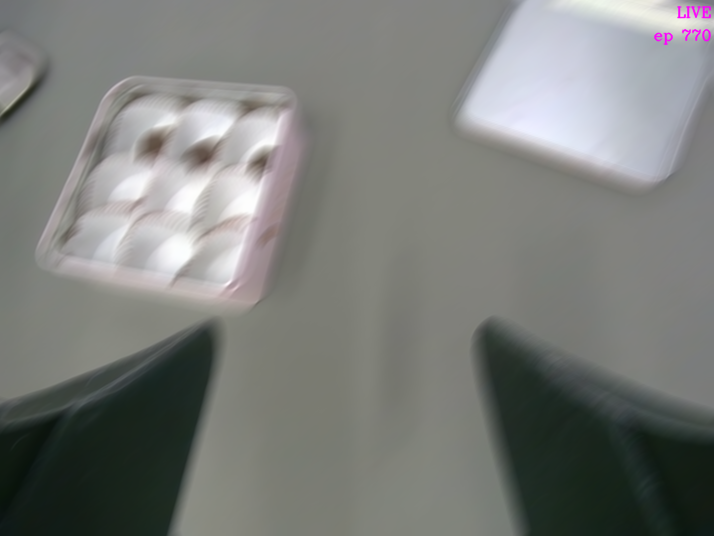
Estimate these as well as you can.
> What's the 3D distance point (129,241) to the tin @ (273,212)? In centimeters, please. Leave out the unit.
13
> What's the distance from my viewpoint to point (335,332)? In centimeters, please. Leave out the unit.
35
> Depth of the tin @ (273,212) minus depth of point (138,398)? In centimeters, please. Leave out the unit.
27
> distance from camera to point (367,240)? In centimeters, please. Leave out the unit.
37
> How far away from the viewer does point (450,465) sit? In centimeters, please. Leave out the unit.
31
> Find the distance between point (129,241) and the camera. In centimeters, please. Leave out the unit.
37
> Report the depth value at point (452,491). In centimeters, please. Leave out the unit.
30
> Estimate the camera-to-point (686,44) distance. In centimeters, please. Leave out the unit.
39
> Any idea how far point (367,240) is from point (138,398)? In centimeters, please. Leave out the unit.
29
